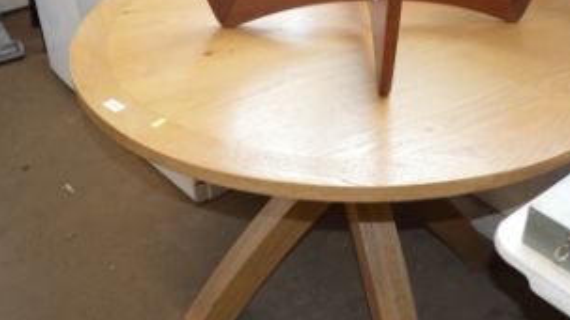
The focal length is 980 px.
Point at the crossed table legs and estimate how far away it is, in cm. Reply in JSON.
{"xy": [373, 273], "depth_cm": 221.7}
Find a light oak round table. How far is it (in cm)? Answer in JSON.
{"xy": [343, 128], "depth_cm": 180.0}
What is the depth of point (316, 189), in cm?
169.0
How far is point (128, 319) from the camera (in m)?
2.566
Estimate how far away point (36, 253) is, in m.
2.765
